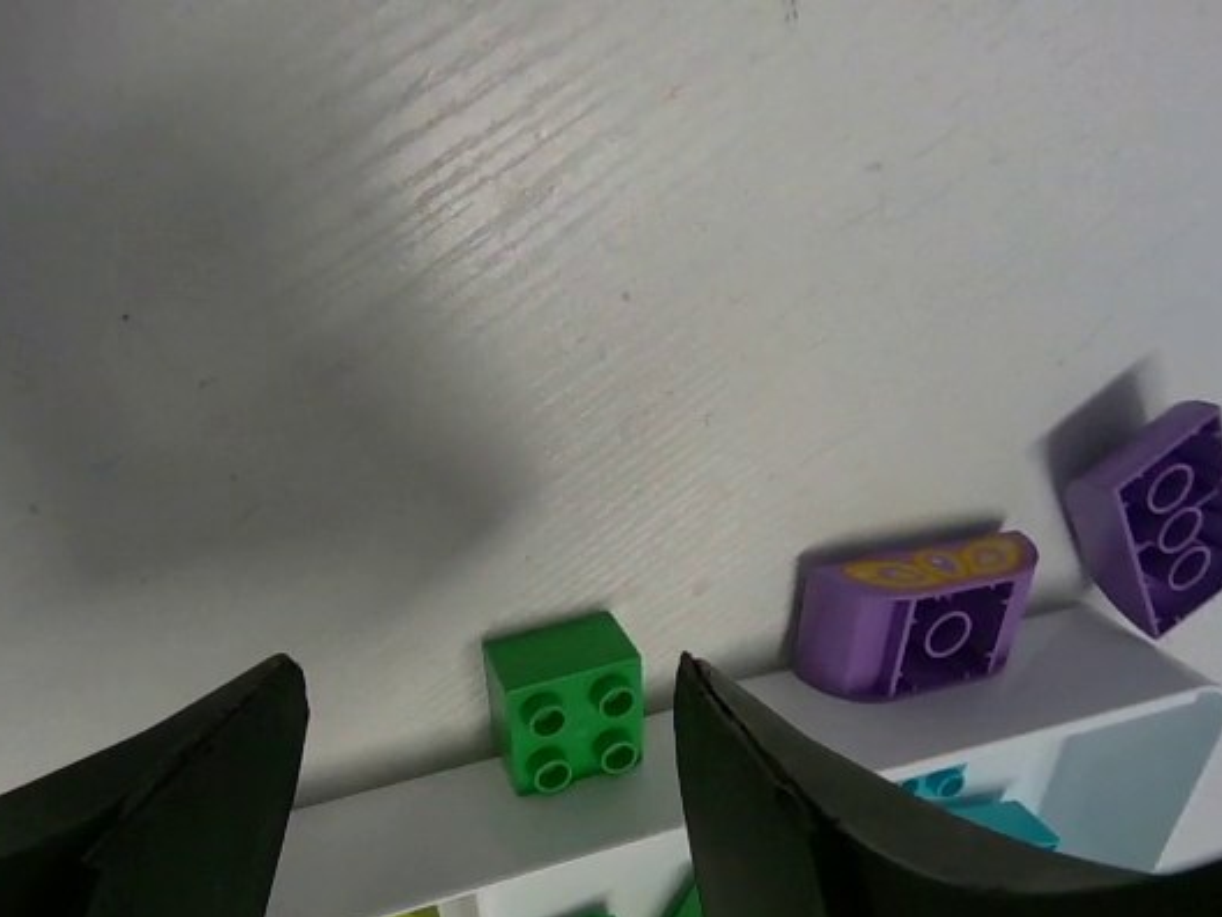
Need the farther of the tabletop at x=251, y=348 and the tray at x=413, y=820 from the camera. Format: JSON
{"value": "tray"}
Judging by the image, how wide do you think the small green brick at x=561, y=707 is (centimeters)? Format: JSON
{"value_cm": 3.4}
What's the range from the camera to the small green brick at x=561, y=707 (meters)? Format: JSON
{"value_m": 0.195}
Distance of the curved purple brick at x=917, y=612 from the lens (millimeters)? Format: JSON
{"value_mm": 223}
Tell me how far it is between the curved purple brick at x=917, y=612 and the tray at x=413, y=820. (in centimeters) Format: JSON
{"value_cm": 13.2}
